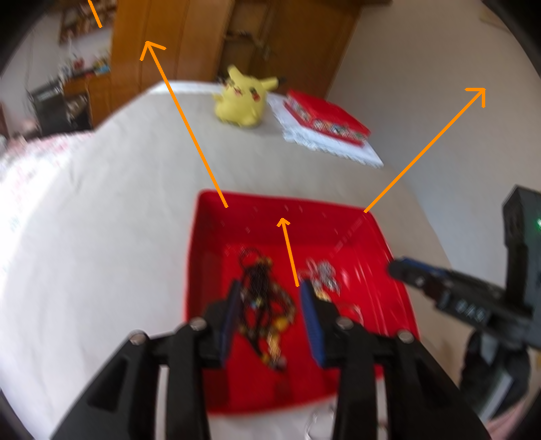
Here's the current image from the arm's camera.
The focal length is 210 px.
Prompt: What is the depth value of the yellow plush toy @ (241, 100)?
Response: 42.8 cm.

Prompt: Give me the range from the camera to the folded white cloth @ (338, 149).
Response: I'd say 55.0 cm.

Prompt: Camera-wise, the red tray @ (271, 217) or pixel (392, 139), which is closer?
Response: Pretty sure it's the red tray @ (271, 217).

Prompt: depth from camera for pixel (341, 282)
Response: About 28.2 cm from the camera.

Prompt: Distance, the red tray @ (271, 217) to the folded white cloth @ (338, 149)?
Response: 39.8 cm or so.

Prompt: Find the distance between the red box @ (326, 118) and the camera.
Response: Maybe 52.7 cm.

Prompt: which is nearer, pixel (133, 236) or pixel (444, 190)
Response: Pixel (133, 236) is nearer the lens.

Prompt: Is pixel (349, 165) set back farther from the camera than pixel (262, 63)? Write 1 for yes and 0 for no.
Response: 0

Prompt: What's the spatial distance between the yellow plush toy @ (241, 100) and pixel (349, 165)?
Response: Straight line: 33.5 cm.

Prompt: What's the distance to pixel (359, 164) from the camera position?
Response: Maybe 56.5 cm.

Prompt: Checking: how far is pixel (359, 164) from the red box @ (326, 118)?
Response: They're about 16.7 cm apart.

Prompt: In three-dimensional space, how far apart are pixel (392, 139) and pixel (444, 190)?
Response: The distance is about 59.3 cm.

